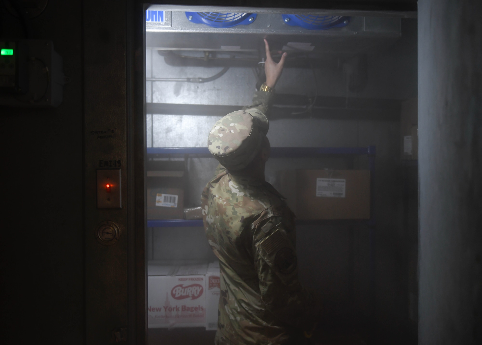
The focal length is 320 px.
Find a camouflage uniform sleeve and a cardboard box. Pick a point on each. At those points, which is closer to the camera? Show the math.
Camouflage uniform sleeve: pixel (282, 276), depth ≈ 120.7 cm
Cardboard box: pixel (326, 193), depth ≈ 171.5 cm
Compare the depths: 120.7 < 171.5
Closer: camouflage uniform sleeve
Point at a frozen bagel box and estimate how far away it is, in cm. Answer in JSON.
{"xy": [212, 295], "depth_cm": 171.1}
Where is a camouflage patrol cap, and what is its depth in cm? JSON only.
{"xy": [238, 137], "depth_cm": 123.9}
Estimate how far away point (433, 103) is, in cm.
67.5
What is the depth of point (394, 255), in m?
2.201
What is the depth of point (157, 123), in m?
2.074
